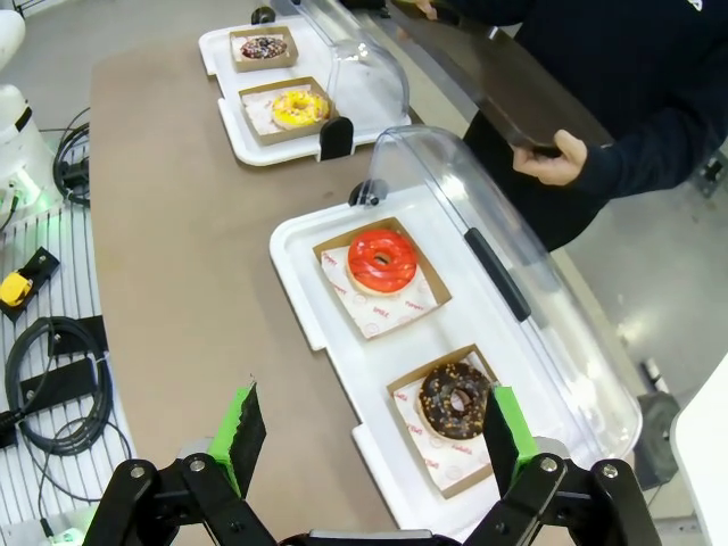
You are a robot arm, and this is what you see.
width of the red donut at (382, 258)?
about 87 millimetres
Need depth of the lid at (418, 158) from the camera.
about 415 millimetres
